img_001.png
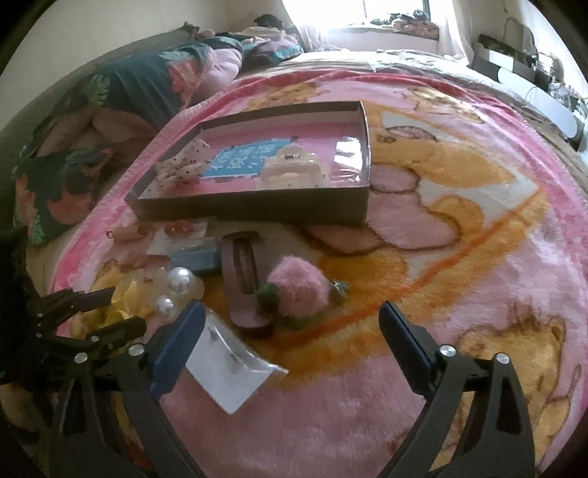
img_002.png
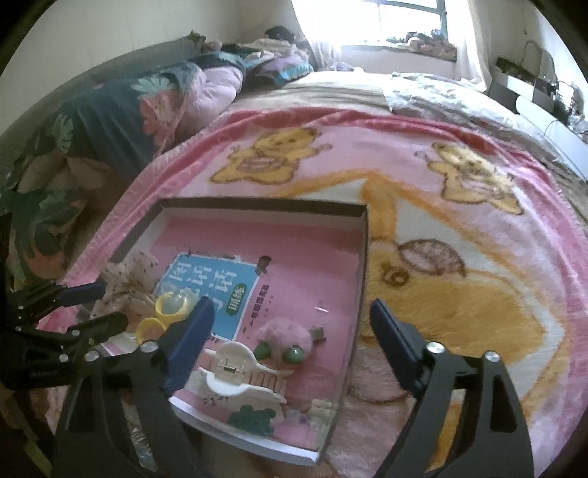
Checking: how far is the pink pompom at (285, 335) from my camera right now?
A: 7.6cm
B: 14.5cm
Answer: B
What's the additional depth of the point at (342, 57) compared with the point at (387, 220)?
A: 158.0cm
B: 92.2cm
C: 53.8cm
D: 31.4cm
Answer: A
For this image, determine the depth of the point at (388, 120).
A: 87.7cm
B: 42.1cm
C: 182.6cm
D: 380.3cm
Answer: B
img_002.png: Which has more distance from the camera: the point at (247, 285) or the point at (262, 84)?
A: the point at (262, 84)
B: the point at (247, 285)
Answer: A
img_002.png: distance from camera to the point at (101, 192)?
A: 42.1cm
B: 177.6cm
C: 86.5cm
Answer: A
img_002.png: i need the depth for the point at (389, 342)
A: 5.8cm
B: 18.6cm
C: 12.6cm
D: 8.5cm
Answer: D
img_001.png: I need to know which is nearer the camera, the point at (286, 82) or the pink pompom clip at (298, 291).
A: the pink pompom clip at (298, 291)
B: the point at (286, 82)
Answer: A
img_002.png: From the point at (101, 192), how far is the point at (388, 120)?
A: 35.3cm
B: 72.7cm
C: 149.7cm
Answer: B
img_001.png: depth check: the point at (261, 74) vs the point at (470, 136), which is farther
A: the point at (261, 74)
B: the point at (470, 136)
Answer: A
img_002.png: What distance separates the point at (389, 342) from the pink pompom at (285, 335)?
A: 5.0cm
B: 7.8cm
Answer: B
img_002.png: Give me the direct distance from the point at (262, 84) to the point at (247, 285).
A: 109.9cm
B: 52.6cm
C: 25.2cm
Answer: A
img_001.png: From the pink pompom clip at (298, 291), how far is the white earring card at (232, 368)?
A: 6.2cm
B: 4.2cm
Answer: A
